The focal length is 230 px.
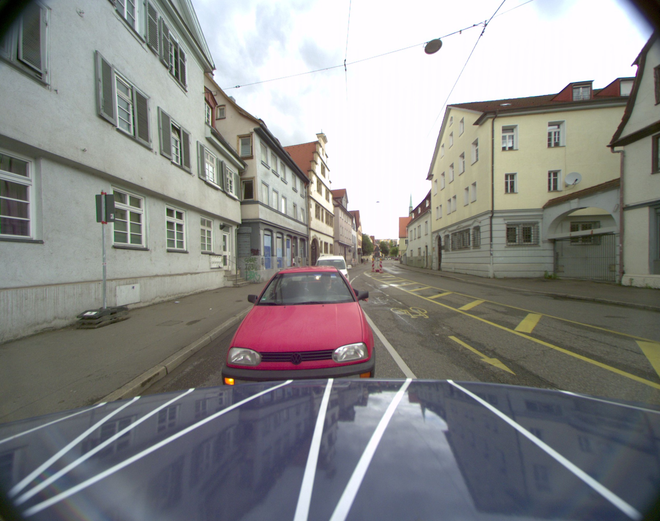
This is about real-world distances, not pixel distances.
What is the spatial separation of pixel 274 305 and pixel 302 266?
1872 cm

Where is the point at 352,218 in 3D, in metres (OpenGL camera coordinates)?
(4.28, 9.18, -48.04)

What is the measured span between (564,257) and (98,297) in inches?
896

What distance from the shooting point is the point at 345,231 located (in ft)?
137

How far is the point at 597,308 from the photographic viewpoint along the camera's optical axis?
7619 millimetres

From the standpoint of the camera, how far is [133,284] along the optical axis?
21.8 feet

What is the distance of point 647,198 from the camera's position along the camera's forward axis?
9675mm

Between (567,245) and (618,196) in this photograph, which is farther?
(567,245)

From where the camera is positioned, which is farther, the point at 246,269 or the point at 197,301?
the point at 246,269

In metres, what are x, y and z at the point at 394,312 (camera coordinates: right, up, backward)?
(1.94, -1.50, -7.08)

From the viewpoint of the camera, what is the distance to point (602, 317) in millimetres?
6325

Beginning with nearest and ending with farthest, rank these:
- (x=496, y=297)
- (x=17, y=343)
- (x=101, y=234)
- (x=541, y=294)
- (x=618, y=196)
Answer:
(x=17, y=343) → (x=101, y=234) → (x=496, y=297) → (x=541, y=294) → (x=618, y=196)

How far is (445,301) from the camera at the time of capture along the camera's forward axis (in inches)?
337

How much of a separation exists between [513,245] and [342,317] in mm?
17588

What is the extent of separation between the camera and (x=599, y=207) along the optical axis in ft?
38.2

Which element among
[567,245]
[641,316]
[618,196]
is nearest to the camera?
[641,316]

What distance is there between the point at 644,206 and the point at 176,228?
1904cm

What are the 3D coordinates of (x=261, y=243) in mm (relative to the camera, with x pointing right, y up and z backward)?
(-4324, 1244, -14403)

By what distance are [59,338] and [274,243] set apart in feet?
38.9

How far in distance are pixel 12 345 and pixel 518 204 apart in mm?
21641

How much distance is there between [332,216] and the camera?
33.2 m

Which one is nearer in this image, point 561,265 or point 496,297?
point 496,297

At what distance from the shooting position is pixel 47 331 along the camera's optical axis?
4628 millimetres
